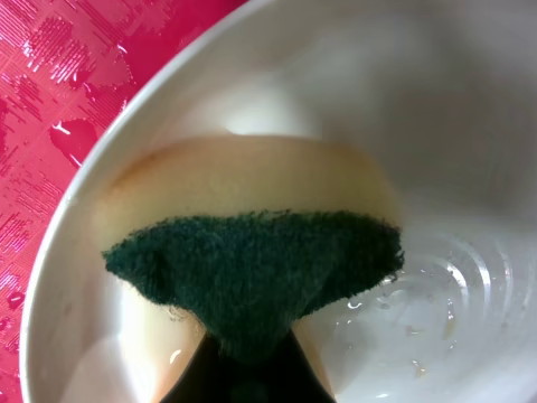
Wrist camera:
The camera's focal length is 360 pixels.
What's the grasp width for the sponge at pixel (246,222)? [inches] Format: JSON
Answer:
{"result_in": 2}
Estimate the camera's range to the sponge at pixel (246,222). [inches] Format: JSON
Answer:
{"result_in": 3}
